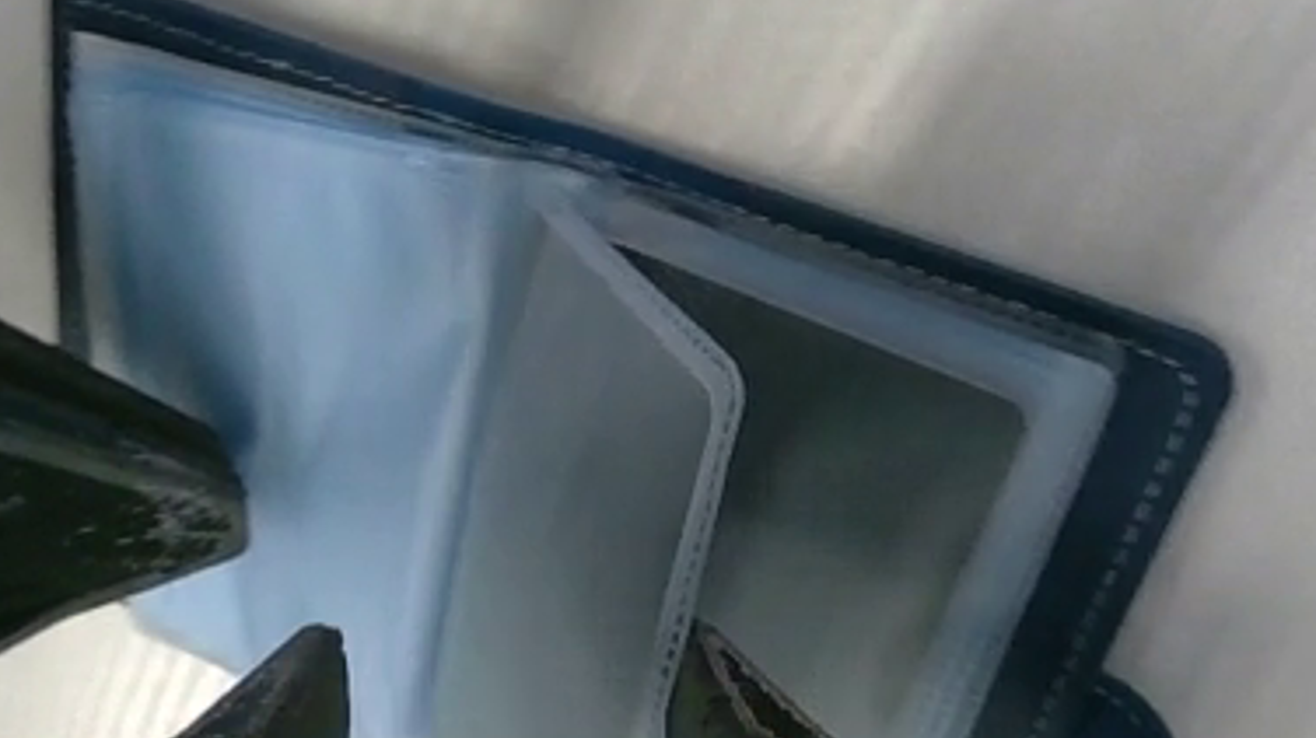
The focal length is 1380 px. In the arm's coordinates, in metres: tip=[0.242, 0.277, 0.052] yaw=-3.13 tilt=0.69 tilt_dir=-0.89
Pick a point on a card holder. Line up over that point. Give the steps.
Card holder: pixel (561, 393)
Going straight down, the gripper lands at: (559, 605)
Gap right in the image: about -0.005 m
Gap up in the image: about 0.022 m
Image right, in the arm's axes = (cos(yaw), sin(yaw)) = (cos(-3.13), sin(-3.13)) = (-1.000, -0.012)
Image up, in the arm's axes = (-sin(yaw), cos(yaw)) = (0.012, -1.000)
Move = gap right * image right + gap up * image up = -0.005 * (-1.000, -0.012) + 0.022 * (0.012, -1.000) = (0.005, -0.022) m
Goal = tip + move = (0.242, 0.277) + (0.005, -0.022) = (0.247, 0.255) m
Length of the move = sqrt(0.005^2 + (-0.022)^2) = 0.023 m
Lined up before moving (within 0.02 m)? 0.023 >= 0.02, so no
